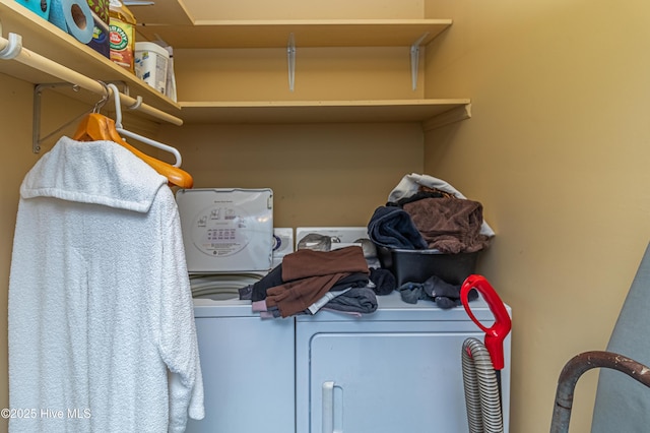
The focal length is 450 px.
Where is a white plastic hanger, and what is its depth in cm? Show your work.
Position in the image: (137, 135)
Endpoints: (107, 84), (180, 166)
Size in the image = √((180 - 107)² + (166 - 84)²) = 110 px
True size ≈ 27.2 cm
Distance = focal length × true size / size in the image = 450 × 27.2 / 110 = 111.3 cm
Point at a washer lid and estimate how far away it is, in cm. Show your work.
Position in the image: (226, 229)
Endpoints: (180, 218), (272, 239)
Size in the image = √((272 - 180)² + (239 - 218)²) = 94 px
True size ≈ 41.9 cm
Distance = focal length × true size / size in the image = 450 × 41.9 / 94 = 200.6 cm
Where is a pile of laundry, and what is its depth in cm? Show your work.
Position in the image: (319, 284)
Endpoints: (240, 294), (392, 277)
Size in the image = √((392 - 240)² + (294 - 277)²) = 153 px
True size ≈ 47.8 cm
Distance = focal length × true size / size in the image = 450 × 47.8 / 153 = 140.6 cm
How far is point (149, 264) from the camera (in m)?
1.081
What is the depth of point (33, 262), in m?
1.117
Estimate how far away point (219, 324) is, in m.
1.432
